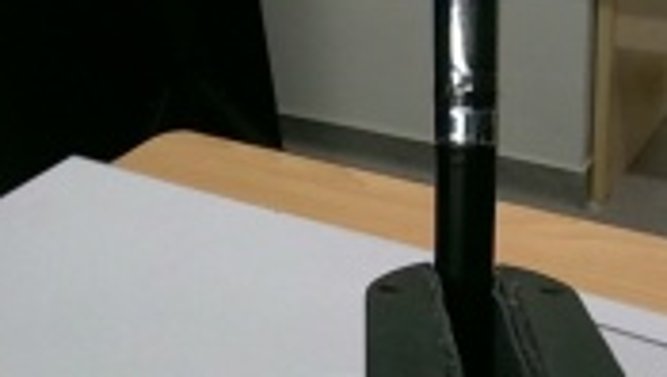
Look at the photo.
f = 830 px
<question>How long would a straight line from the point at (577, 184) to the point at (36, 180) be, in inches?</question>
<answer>46.8 inches</answer>
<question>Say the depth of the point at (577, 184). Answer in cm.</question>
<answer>159.3 centimeters</answer>
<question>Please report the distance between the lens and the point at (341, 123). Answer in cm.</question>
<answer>185.5 centimeters</answer>
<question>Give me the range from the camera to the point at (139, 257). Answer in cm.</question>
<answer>52.0 centimeters</answer>
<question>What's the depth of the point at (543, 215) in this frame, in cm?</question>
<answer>53.1 centimeters</answer>
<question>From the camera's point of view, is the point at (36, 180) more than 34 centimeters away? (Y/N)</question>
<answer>Y</answer>
